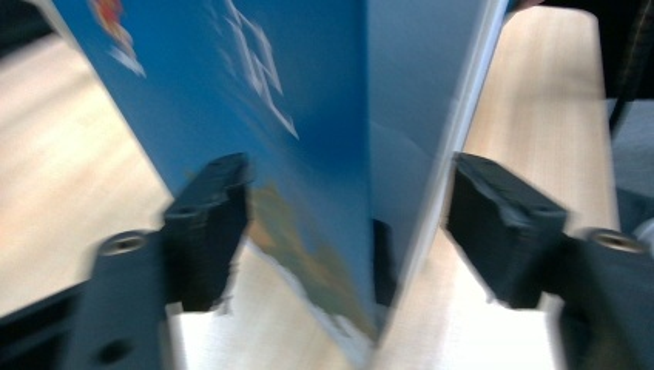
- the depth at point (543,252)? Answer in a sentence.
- Its depth is about 0.070 m.
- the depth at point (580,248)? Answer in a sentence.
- Its depth is about 0.064 m.
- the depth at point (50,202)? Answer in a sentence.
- Its depth is about 0.244 m.
